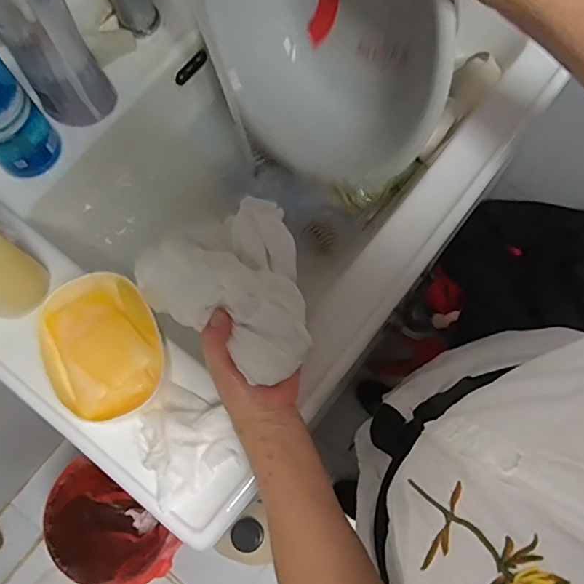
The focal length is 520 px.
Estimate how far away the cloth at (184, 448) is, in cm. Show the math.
Edges: (161, 386), (204, 484)
Physical size ≈ 9.7 cm
Apparent size = √((204 − 161)² + (484 − 386)²) = 107 px
Depth = focal length × physical size / apparent size = 520 × 9.7 / 107 = 47.1 cm
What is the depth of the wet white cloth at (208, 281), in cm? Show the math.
Edges: (197, 225), (277, 383)
Physical size ≈ 14.5 cm
Apparent size = √((277 − 197)² + (383 − 225)²) = 177 px
Depth = focal length × physical size / apparent size = 520 × 14.5 / 177 = 42.6 cm
